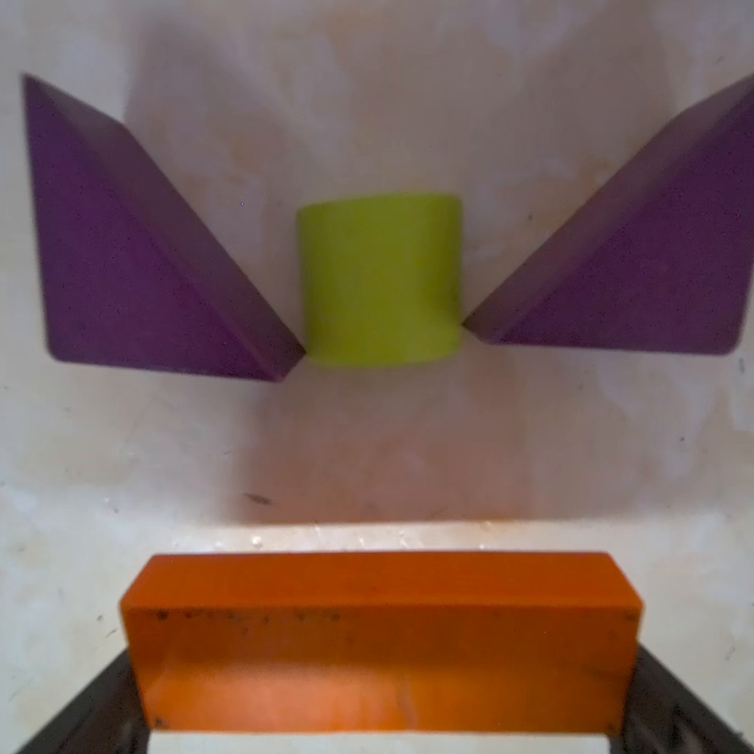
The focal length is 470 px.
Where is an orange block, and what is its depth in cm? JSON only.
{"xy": [302, 643], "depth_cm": 7.7}
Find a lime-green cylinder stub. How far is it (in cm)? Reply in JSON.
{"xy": [380, 246], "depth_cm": 9.0}
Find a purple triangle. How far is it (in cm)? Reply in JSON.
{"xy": [150, 300], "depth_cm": 8.1}
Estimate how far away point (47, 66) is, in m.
0.098
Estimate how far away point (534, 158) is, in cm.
10.0
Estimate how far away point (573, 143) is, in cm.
10.0
